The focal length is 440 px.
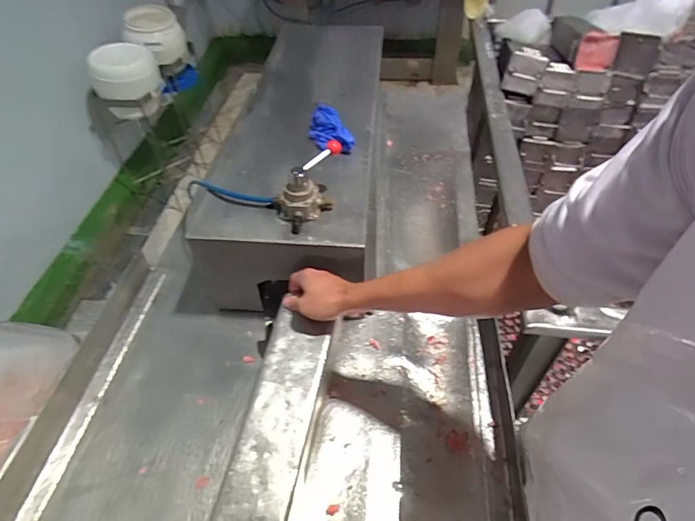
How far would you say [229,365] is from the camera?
79.4 centimetres

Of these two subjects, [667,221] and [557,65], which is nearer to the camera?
[667,221]

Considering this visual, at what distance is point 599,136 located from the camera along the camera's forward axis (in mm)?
1491

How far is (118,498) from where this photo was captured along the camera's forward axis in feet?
2.151

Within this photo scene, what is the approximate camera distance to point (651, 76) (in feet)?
4.402

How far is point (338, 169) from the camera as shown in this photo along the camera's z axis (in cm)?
81.9

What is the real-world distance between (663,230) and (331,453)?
0.557m

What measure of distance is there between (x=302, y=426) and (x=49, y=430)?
0.435 metres

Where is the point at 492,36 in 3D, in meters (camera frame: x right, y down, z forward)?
(0.609, -0.940, 1.845)

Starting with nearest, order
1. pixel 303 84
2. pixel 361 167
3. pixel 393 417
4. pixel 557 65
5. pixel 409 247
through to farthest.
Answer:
pixel 393 417, pixel 361 167, pixel 409 247, pixel 303 84, pixel 557 65

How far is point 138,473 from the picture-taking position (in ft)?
2.227

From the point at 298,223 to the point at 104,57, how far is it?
1.607m

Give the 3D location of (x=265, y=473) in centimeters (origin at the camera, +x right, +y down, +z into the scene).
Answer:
(-10.1, 26.3, 53.7)

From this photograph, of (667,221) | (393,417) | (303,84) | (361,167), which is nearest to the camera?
(667,221)

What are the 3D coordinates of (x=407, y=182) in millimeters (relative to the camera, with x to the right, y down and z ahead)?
(156, -204, 1153)

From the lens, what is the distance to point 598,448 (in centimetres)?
42.5

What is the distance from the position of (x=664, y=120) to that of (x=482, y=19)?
5.899 ft

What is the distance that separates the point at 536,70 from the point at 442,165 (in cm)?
49.9

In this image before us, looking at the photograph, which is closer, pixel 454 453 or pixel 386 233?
pixel 454 453

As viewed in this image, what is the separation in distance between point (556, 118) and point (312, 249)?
1.139 m

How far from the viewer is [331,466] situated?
678mm

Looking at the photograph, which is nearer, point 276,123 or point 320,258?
point 320,258

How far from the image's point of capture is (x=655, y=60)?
1314mm
